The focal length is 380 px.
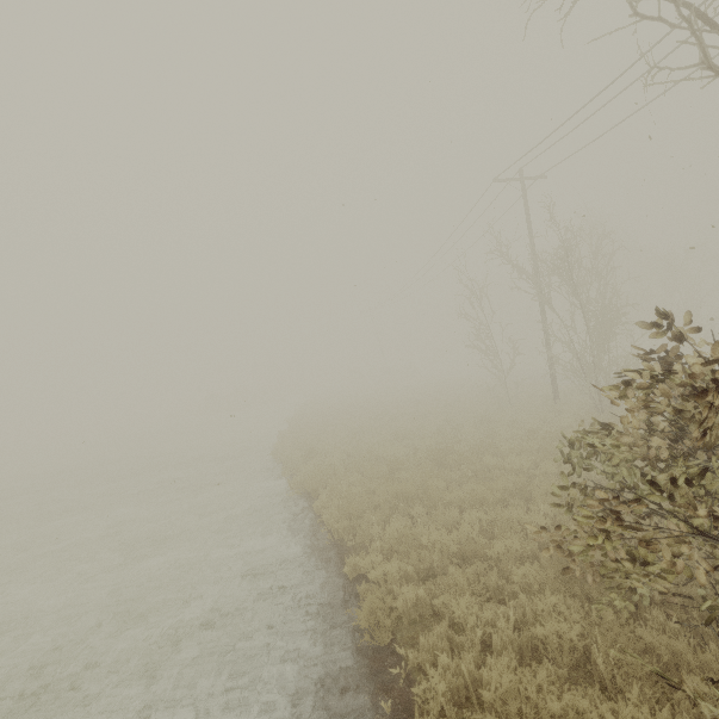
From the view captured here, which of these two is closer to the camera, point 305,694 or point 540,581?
point 305,694

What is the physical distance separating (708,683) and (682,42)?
291 inches

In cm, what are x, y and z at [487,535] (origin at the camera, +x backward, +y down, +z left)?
(-765, 354, -254)

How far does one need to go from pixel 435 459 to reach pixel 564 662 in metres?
8.07

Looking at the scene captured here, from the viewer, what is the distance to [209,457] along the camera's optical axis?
21543 millimetres

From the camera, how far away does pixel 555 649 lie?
4.48m

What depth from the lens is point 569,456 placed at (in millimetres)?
5477

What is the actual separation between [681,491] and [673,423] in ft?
4.94

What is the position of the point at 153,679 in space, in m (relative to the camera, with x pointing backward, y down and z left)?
(-5.72, 4.85, 3.12)

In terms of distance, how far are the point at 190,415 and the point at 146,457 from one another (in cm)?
3162

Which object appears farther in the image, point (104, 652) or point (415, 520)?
point (415, 520)

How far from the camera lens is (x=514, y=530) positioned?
7.23m

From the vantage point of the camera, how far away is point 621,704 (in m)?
3.40

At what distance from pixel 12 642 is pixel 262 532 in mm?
5082

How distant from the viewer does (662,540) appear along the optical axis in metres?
3.81

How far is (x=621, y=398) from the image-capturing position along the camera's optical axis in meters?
4.27

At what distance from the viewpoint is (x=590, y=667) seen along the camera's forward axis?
175 inches

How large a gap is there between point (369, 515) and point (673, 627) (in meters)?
5.74

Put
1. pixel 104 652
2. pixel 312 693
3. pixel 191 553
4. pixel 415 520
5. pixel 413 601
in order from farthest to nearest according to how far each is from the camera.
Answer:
1. pixel 191 553
2. pixel 415 520
3. pixel 104 652
4. pixel 413 601
5. pixel 312 693

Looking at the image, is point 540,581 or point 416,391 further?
point 416,391

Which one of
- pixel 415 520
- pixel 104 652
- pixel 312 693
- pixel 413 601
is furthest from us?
pixel 415 520

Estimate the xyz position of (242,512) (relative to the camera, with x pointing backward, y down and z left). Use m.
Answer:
(-12.01, 4.87, 3.70)

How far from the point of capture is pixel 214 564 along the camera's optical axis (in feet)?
29.3
